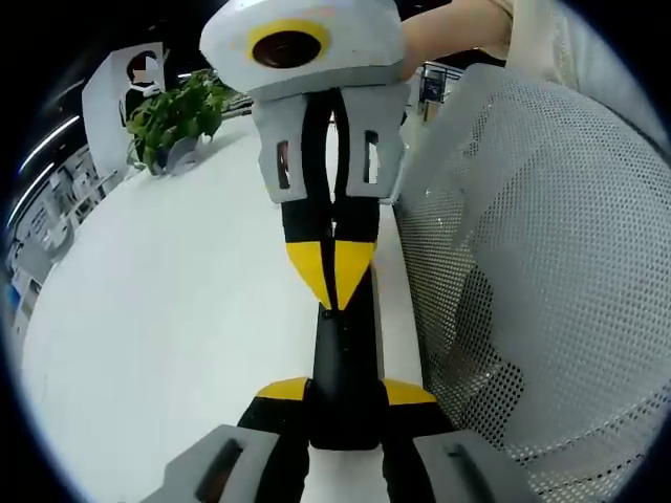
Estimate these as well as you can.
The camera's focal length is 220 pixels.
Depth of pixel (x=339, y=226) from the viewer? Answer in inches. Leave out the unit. 4.4
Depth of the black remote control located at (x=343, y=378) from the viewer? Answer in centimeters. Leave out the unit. 11.4
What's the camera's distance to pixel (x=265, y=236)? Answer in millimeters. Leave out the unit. 219
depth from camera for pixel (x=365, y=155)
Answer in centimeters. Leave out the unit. 9.7
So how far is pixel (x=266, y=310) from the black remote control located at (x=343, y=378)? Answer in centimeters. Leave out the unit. 8.1
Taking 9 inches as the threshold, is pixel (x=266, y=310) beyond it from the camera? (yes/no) No.
